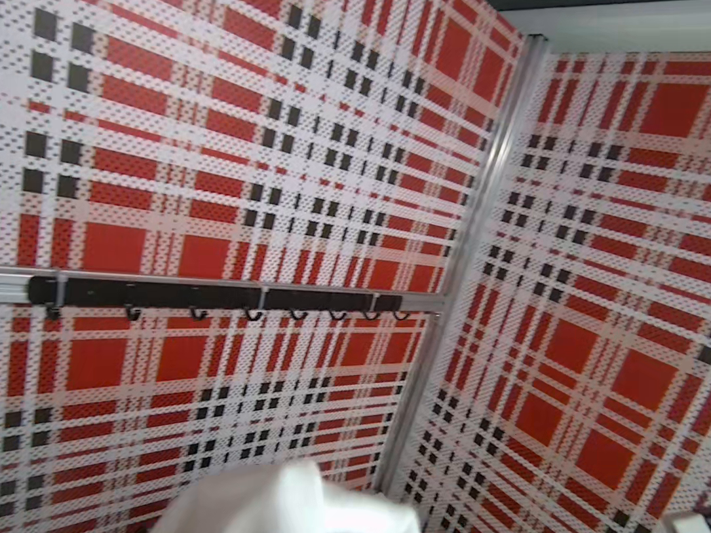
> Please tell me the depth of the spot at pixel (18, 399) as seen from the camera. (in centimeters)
48.0
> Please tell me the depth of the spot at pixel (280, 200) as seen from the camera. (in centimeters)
63.0
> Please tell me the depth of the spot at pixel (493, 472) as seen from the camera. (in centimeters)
88.0
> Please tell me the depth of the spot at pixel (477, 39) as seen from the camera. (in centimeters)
80.2
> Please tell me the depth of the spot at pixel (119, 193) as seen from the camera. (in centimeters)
48.3
